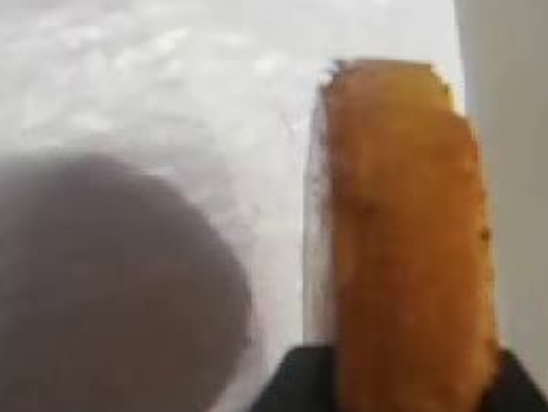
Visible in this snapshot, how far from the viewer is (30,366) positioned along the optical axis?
0.172 m

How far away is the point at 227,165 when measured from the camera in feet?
0.641

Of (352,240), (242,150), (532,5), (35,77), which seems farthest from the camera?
(532,5)

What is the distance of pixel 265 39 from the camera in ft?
0.655

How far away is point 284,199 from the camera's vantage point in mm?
205

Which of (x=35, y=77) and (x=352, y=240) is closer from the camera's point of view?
(x=352, y=240)

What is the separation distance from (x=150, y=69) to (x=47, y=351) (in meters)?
0.050

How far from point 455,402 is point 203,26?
0.108 m

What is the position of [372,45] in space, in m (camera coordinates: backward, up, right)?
(-0.218, 0.034, 0.021)

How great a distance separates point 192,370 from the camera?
193 millimetres

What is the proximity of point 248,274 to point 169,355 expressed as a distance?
0.022m

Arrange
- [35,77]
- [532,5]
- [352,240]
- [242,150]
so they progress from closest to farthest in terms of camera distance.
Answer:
[352,240] < [35,77] < [242,150] < [532,5]

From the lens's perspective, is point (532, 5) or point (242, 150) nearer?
point (242, 150)

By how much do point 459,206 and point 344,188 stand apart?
0.012 m

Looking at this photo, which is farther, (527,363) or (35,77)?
(527,363)

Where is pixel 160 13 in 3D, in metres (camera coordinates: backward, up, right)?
(-0.185, 0.033, -0.019)

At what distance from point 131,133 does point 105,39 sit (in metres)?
0.016

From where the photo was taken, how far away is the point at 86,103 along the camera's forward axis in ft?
0.578

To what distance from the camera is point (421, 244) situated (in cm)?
10.2

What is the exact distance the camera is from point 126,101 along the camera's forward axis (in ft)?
0.594

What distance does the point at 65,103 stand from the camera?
17.4 cm

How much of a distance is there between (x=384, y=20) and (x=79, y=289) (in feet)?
0.288

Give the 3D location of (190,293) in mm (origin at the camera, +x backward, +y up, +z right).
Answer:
(-191, -16, -15)
